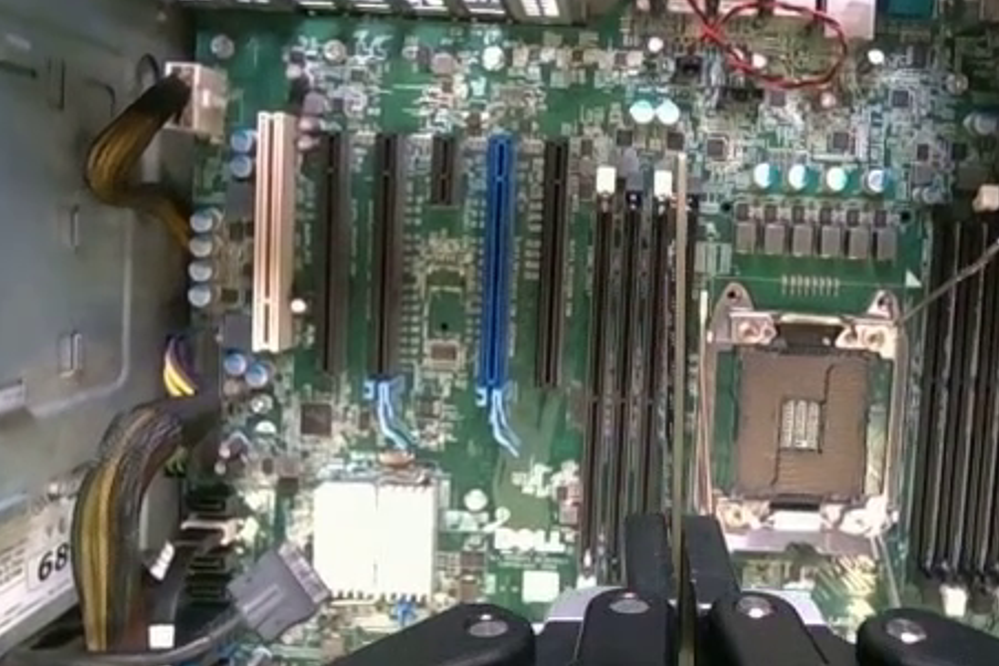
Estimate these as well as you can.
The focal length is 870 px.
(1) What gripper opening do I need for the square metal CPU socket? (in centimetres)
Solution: 4.7
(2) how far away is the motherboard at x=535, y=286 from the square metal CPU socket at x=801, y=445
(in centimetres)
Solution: 11.5
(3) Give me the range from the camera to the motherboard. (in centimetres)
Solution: 32.1
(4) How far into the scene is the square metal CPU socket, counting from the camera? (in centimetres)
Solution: 32.5
